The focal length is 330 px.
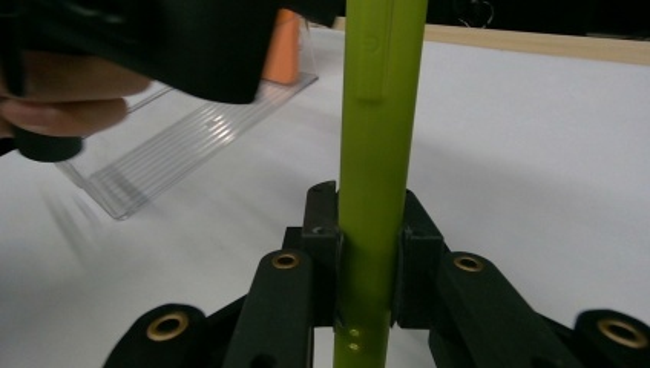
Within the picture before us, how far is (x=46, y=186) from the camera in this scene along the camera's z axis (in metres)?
0.330

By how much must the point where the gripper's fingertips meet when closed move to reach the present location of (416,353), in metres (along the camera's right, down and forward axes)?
(0.034, 0.073, 0.043)

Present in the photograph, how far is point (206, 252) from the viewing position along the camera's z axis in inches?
8.94

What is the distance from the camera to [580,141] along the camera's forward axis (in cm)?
22.8

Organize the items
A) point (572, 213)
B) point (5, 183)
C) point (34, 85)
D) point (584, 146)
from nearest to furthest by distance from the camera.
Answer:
point (34, 85) → point (572, 213) → point (584, 146) → point (5, 183)

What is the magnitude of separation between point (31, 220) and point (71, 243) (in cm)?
7.0

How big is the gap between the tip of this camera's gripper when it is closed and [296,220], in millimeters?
123

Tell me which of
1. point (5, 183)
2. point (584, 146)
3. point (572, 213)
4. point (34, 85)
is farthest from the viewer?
point (5, 183)

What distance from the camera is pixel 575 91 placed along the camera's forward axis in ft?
0.881

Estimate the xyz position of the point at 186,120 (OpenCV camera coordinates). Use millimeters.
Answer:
(-155, -71, 371)

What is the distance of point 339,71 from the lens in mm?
381

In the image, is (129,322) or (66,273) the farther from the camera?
(66,273)

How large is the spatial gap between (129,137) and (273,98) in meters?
0.167

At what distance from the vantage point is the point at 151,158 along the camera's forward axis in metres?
0.326

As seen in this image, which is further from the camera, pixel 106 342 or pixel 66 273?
pixel 66 273

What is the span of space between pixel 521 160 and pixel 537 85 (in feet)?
0.333

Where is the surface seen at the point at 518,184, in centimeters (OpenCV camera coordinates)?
(12.5, 0.1, 21.3)

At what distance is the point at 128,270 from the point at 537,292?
251mm

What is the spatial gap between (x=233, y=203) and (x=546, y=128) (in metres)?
0.241

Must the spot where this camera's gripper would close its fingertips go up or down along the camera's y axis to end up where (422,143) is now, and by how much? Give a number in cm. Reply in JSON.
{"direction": "up", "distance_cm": 3.8}

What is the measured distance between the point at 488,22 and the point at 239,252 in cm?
160.4

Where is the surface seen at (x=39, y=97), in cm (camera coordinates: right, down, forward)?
(-11.1, -3.4, 12.8)

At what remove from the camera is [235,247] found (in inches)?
8.85

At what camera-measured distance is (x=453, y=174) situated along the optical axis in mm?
232

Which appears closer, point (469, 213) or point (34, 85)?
point (34, 85)

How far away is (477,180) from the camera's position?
22.3cm

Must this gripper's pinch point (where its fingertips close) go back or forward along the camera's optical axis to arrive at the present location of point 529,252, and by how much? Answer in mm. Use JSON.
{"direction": "forward", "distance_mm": 67}
